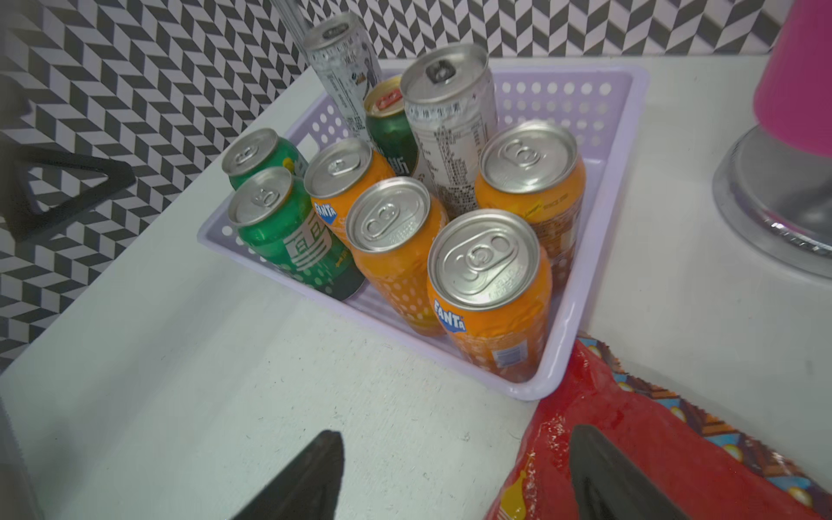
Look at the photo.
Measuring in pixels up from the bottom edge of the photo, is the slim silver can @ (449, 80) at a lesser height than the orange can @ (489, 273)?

no

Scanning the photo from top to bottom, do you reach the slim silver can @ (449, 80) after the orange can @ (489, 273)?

no

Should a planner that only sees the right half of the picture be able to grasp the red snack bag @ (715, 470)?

yes

